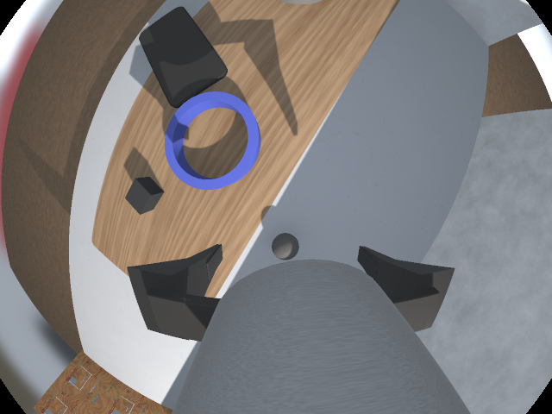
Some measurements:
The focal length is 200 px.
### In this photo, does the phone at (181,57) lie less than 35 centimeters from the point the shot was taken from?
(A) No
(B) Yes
(B) Yes

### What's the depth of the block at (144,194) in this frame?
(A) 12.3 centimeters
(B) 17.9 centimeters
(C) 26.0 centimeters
(B) 17.9 centimeters

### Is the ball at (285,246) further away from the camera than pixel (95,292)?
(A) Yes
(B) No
(B) No

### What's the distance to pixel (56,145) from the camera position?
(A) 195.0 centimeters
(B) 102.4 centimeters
(B) 102.4 centimeters

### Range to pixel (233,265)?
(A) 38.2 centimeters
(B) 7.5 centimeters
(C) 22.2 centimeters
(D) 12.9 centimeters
(C) 22.2 centimeters

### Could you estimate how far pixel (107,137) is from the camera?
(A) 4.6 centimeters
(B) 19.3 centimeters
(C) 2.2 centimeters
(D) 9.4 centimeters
(B) 19.3 centimeters

